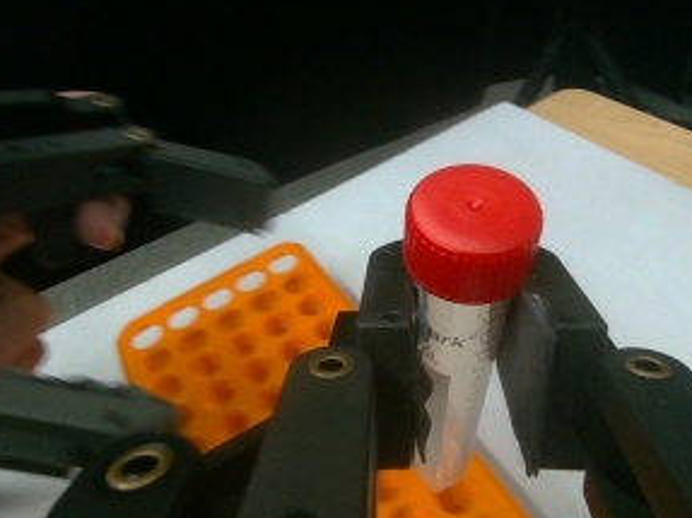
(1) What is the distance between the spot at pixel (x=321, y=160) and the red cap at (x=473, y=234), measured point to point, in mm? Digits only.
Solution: 1222
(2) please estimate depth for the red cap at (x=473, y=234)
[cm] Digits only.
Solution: 6.7
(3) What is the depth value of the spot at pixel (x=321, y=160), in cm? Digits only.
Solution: 126.4
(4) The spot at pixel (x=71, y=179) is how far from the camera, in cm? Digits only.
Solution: 16.3
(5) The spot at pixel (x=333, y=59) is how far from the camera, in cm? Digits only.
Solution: 115.3
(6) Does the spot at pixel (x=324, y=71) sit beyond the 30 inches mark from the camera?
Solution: yep
